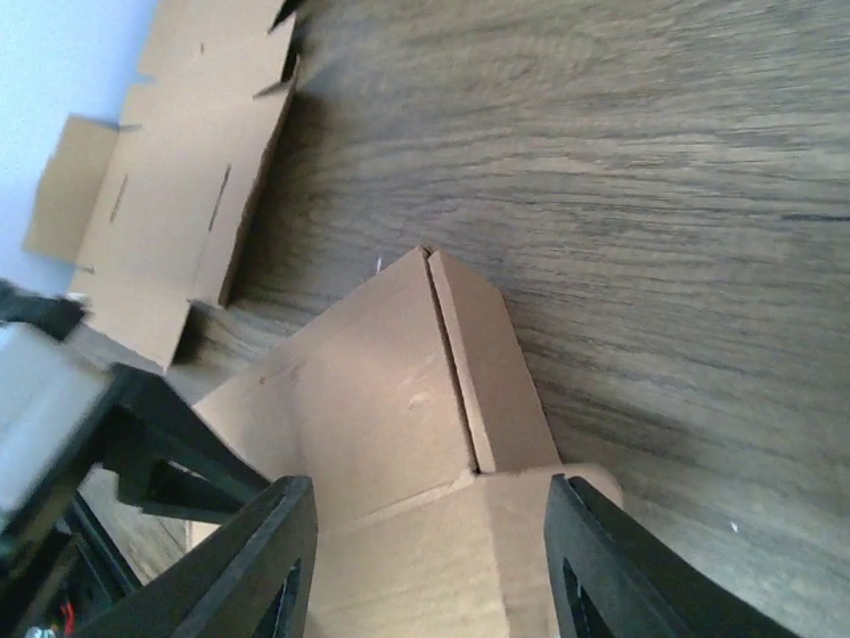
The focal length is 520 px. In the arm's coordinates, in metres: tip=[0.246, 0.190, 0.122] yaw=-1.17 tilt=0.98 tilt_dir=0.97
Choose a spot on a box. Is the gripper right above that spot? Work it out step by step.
Box: pixel (400, 399)
Going straight down, the gripper lands at: (635, 504)
Offset right in the picture ~ -0.063 m
Offset up in the picture ~ 0.035 m
Picture right, in the arm's axes = (cos(yaw), sin(yaw)) = (cos(-1.17), sin(-1.17)) = (0.390, -0.921)
Picture up, in the arm's axes = (-sin(yaw), cos(yaw)) = (0.921, 0.390)
Move = offset right * picture right + offset up * picture up = -0.063 * (0.390, -0.921) + 0.035 * (0.921, 0.390) = (0.008, 0.072) m
New position = tip + move = (0.246, 0.190) + (0.008, 0.072) = (0.254, 0.262) m
Distance to move = sqrt(0.008**2 + 0.072**2) = 0.072 m
Lined up (within 0.02 m)? 0.072 >= 0.02, so no
